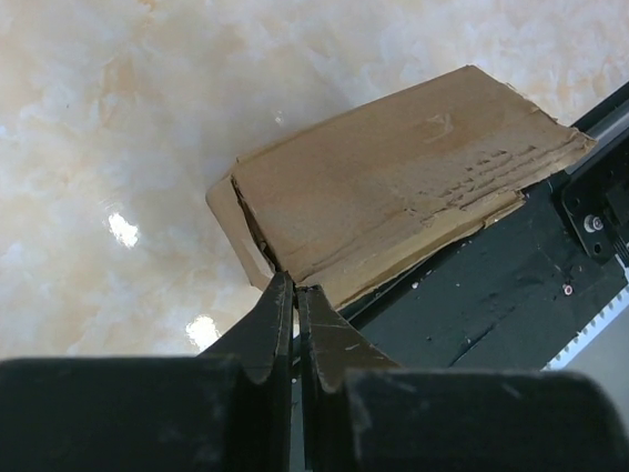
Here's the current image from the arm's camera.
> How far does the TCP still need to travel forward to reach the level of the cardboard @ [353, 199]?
2.3 cm.
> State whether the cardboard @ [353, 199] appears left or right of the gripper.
Right.
